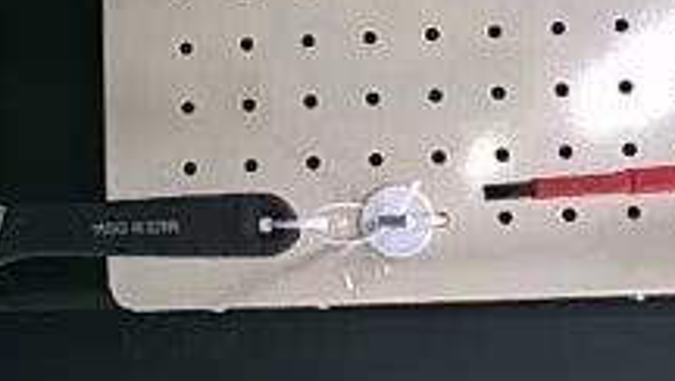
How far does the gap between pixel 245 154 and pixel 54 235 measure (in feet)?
0.385

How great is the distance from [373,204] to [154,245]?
0.119 m

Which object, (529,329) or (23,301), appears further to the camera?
(529,329)

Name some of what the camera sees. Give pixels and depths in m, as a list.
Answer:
- black wrench (85, 229): 0.219 m
- red screwdriver (660, 179): 0.223 m

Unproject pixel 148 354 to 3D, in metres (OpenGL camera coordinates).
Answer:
(-0.098, -0.085, -0.337)

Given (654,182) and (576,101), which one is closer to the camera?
(654,182)

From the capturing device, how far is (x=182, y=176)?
316 millimetres

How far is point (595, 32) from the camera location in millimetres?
336

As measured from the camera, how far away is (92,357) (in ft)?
1.099

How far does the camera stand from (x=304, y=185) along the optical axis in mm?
319

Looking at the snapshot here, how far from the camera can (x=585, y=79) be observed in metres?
0.333

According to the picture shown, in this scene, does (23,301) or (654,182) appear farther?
(23,301)

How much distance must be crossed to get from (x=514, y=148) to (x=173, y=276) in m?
0.168

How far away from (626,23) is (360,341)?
195 millimetres

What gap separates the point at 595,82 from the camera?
33.3 centimetres

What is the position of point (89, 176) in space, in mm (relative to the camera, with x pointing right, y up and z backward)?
(-133, 8, -350)

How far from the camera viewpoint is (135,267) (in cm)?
30.7

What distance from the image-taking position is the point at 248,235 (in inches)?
8.75
